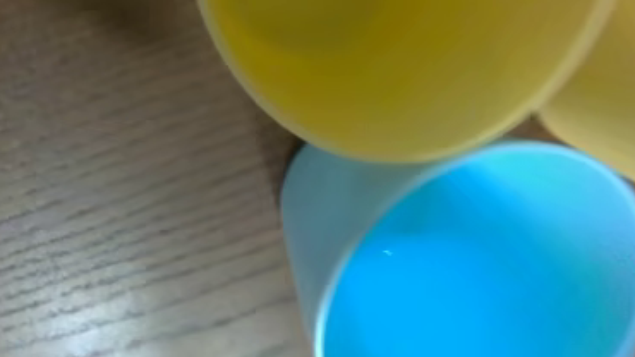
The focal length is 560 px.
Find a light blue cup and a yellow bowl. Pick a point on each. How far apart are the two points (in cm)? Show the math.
Light blue cup: pixel (474, 260), depth ≈ 17.0 cm
Yellow bowl: pixel (405, 12), depth ≈ 15.1 cm
Difference across the image ≈ 7.4 cm
Depth difference = 17.0 - 15.1 = 1.9 cm
Distance = sqrt(difference across the image^2 + depth difference^2) = sqrt(7.4^2 + 1.9^2) = 7.6 cm
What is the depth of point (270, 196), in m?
0.188
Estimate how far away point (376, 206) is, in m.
0.105
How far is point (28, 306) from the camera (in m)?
0.188
